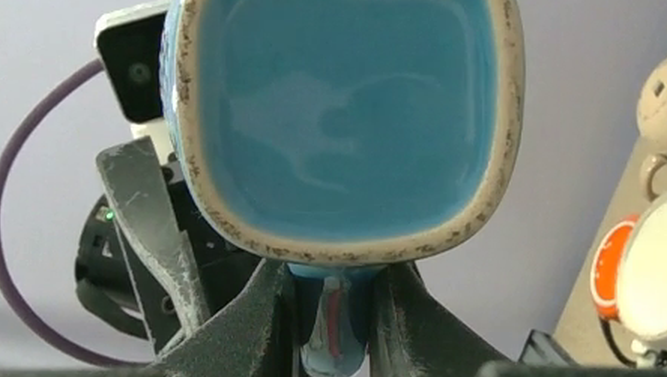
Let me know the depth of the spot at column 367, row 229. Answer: About 0.099 m.
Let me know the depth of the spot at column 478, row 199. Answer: About 0.098 m.
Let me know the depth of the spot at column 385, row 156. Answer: About 0.096 m.
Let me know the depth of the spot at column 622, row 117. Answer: About 0.733 m.
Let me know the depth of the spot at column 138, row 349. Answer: About 0.765 m.
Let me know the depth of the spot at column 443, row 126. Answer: About 0.095 m.
